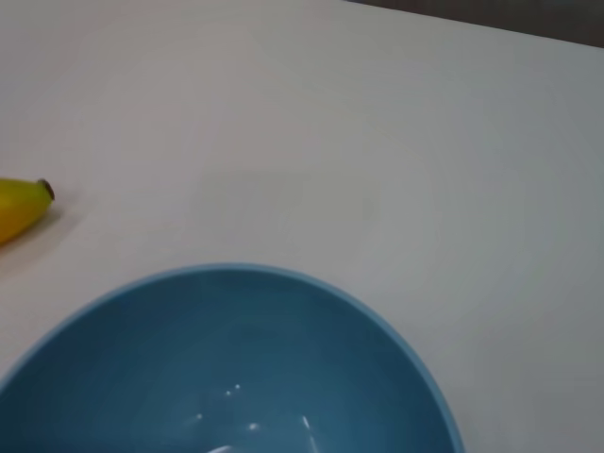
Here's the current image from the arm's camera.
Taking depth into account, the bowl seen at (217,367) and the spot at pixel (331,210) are 114mm apart.
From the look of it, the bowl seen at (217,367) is 235mm from the camera.
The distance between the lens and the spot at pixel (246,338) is 230mm.
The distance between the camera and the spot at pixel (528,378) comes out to 244mm.
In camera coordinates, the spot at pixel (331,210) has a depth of 313mm.
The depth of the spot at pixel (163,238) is 307mm.
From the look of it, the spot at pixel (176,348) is 226mm from the camera.
